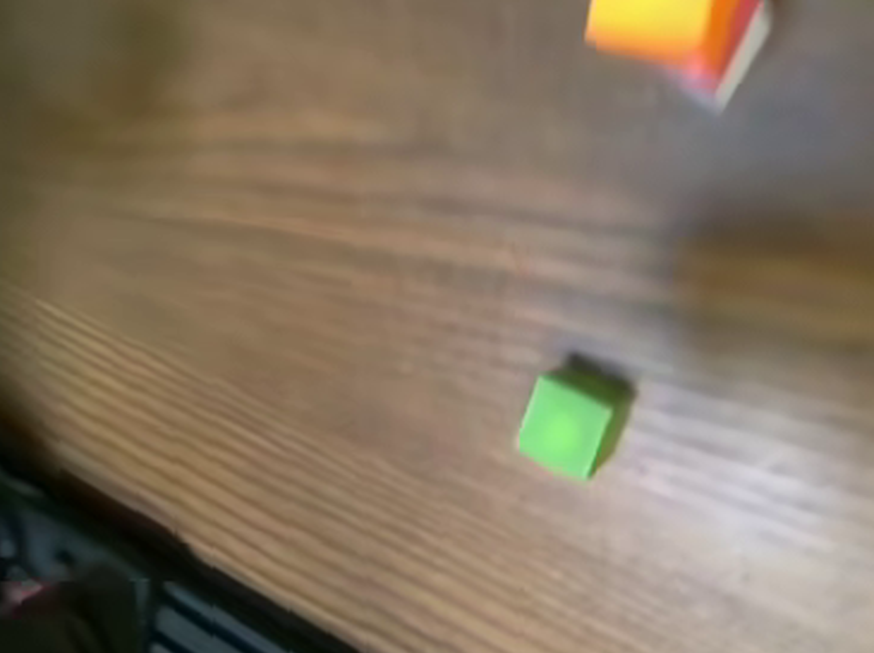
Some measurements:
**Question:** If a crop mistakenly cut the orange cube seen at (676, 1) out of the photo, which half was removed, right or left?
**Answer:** Right.

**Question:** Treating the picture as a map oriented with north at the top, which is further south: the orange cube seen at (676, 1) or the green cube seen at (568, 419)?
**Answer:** The green cube.

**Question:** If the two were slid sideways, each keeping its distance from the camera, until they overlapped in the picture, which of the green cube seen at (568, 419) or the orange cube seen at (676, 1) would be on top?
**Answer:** The orange cube.

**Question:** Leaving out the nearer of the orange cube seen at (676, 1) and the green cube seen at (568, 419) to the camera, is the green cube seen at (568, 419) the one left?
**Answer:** Yes.

